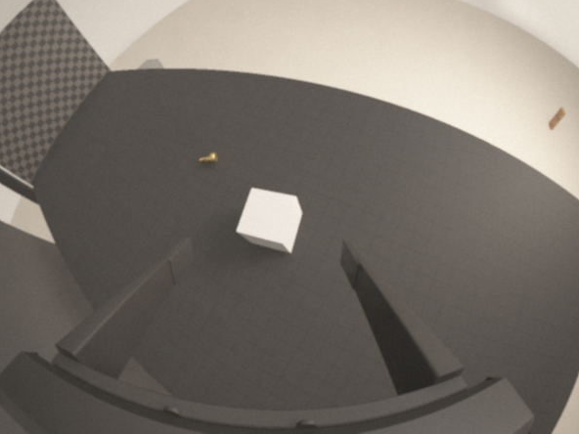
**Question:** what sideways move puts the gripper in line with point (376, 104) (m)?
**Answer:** 0.170m right

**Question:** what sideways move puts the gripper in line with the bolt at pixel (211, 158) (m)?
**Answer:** 0.097m left

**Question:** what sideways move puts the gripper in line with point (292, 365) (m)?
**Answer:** 0.025m right

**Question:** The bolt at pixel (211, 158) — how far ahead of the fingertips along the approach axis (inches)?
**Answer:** 8.3in

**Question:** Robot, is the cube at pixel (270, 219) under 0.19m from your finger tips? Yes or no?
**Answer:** Yes

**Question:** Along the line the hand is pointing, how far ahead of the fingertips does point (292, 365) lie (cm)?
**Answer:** 3.2cm

